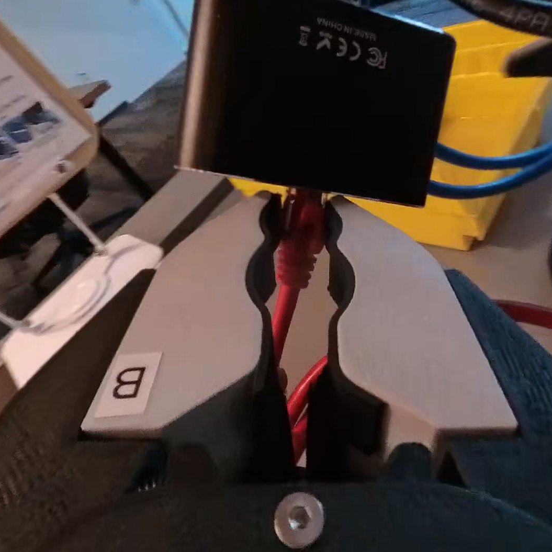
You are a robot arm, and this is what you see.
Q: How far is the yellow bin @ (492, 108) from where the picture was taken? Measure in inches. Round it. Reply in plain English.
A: The camera is separated from the yellow bin @ (492, 108) by 16 inches.
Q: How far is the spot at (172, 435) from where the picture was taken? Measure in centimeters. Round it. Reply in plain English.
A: The camera is separated from the spot at (172, 435) by 7 centimeters.
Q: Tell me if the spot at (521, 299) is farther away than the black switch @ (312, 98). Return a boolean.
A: True
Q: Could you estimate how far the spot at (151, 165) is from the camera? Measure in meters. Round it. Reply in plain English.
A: The depth of the spot at (151, 165) is 2.99 meters.
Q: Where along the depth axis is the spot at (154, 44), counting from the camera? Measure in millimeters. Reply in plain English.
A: In this image, the depth of the spot at (154, 44) is roughly 4596 millimeters.
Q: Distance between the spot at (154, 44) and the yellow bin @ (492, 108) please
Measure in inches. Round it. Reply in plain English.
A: distance from the spot at (154, 44) to the yellow bin @ (492, 108) is roughly 201 inches
